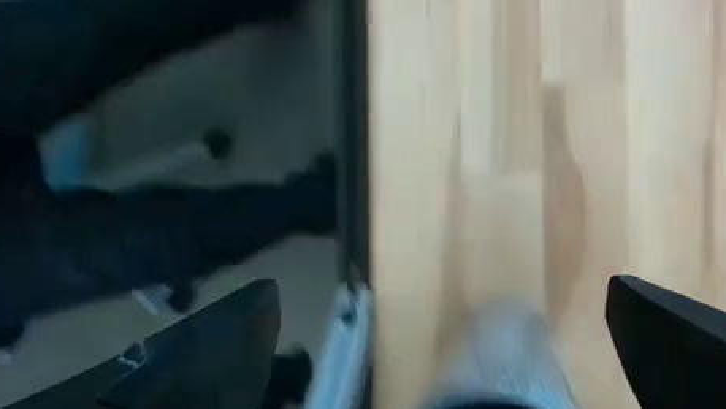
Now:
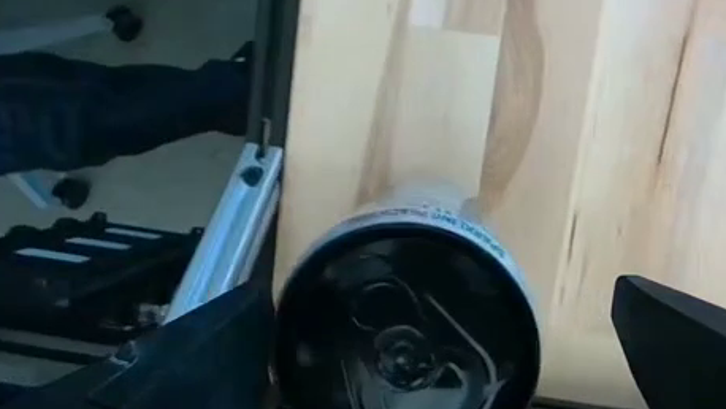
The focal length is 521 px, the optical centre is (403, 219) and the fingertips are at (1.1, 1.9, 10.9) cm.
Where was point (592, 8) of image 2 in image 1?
[618, 137]
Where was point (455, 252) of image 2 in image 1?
out of view
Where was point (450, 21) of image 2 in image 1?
[496, 166]
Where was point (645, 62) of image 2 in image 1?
[676, 178]
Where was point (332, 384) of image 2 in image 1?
out of view
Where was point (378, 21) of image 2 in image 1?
[434, 177]
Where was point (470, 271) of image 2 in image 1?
out of view
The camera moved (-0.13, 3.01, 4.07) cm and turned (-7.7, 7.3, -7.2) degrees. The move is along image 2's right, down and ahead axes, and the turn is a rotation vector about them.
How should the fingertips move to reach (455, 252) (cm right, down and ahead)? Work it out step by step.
Match in image 1: out of view, so can't triangulate
Depth by eye ≈ 10.3 cm
Right of the camera = (x - centre x) × depth / focal length = (455 - 403) × 10.3 / 521 = 1.0 cm
Down from the camera = (y - centre y) × depth / focal length = (252 - 219) × 10.3 / 521 = 0.7 cm
Offset = (right, down, depth) - fingertips = (1.0, 0.7, 10.3) - (1.1, 1.9, 10.9) = (-0.1, -1.2, -0.6) cm
Would closing now pinch that exact spot? maybe
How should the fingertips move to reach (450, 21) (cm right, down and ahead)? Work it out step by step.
Match in image 1: (496, 166)
Lens distortion: small
Without the rotation = (496, 166) rotated by (7.7, -7.3, 7.2) degrees = (440, 103)
Parallax in y = 103 - 21 = 82 px
Pixels from centre = 103 - 219 = -116 px
Depth = (focal length × move down - pixels from centre × move ahead) / parallax = (521 × 3.01 - (-116) × 4.07) / 82 = (1568.21 - (-472.12)) / 82 = 2040.33 / 82 = 24.9 cm
Right of the camera = (x - centre x) × depth / focal length = (450 - 403) × 24.9 / 521 = 2.2 cm
Down from the camera = (y - centre y) × depth / focal length = (21 - 219) × 24.9 / 521 = -9.5 cm
Offset = (right, down, depth) - fingertips = (2.2, -9.5, 24.9) - (1.1, 1.9, 10.9) = (1.1, -11.4, 14.0) cm
Would closing now pinch that exact spot? no
